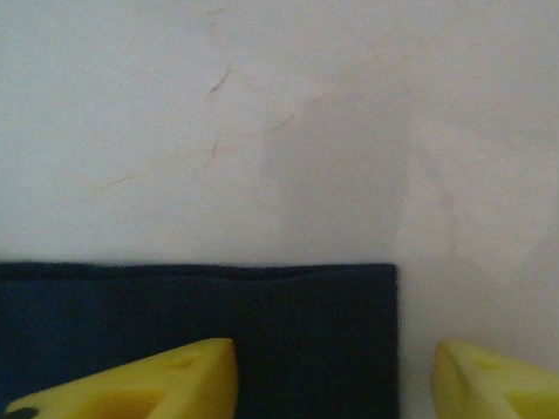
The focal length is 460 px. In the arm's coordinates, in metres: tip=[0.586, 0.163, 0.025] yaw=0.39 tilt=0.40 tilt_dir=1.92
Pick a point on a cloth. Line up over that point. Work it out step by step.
Cloth: pixel (312, 330)
Going straight down, the gripper lands at: (335, 358)
Error right in the picture: about -0.004 m
Error up in the picture: about 0.006 m
Picture right, in the arm's axes = (cos(yaw), sin(yaw)) = (cos(0.39), sin(0.39)) = (0.925, 0.380)
Picture up, in the arm's axes = (-sin(yaw), cos(yaw)) = (-0.380, 0.925)
Move = error right * picture right + error up * picture up = -0.004 * (0.925, 0.380) + 0.006 * (-0.380, 0.925) = (-0.006, 0.004) m
New position = tip + move = (0.586, 0.163) + (-0.006, 0.004) = (0.580, 0.167) m
Length of the move = sqrt((-0.006)^2 + 0.004^2) = 0.007 m
Lined up already (within 0.02 m)? 0.007 < 0.02, so yes
